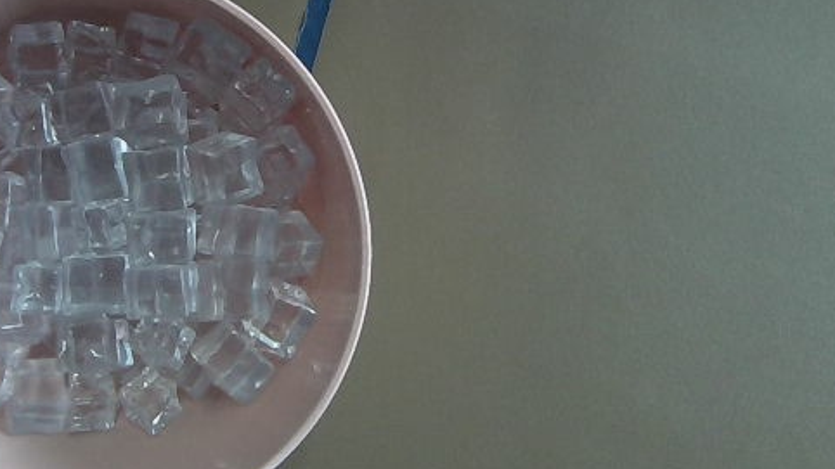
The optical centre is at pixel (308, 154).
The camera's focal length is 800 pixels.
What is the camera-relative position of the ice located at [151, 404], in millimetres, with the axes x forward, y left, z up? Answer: (332, 65, -103)
